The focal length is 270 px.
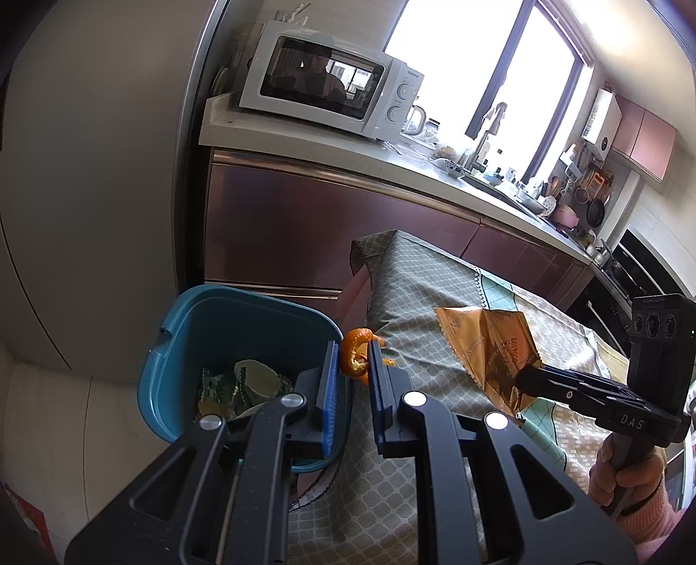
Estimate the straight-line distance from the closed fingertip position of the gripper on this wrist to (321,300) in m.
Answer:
0.60

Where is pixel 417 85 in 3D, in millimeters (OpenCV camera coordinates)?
(186, -547, 586)

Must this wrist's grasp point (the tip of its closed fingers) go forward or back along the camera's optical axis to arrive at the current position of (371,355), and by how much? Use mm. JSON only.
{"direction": "back", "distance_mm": 21}

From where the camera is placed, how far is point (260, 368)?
1.170ft

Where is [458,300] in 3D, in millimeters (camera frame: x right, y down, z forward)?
(145, 26, 343)

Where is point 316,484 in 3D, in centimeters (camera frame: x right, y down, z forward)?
(-2.9, 17.5, 18.0)

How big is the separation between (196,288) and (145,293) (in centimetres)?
30.9

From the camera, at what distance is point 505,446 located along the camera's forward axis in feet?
0.18

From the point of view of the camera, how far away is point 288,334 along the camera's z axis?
327 mm

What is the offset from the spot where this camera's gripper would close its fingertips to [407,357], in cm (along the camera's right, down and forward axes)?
(5.3, 3.7, 11.0)

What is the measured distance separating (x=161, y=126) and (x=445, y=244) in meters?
0.73

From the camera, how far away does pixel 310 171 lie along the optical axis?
1.596ft

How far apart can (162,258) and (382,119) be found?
0.64 meters

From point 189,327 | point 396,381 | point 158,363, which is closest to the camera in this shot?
point 396,381

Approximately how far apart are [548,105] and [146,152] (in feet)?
7.12

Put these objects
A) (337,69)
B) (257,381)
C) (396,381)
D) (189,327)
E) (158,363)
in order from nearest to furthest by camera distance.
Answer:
(396,381)
(158,363)
(189,327)
(257,381)
(337,69)

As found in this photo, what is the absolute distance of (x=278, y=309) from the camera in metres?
0.31

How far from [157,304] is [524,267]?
4.206 ft

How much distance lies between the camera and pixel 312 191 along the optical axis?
51.5 cm

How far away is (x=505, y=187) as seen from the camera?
4.310 feet

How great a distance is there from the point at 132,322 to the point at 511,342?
70.4cm

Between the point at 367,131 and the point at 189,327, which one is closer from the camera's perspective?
the point at 189,327

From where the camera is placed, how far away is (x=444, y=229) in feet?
2.28

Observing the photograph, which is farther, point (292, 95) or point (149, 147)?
point (292, 95)

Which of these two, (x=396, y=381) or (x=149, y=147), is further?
(x=149, y=147)

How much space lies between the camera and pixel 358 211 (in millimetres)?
580

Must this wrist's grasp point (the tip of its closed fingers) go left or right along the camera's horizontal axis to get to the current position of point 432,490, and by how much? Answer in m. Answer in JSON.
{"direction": "right", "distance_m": 0.019}
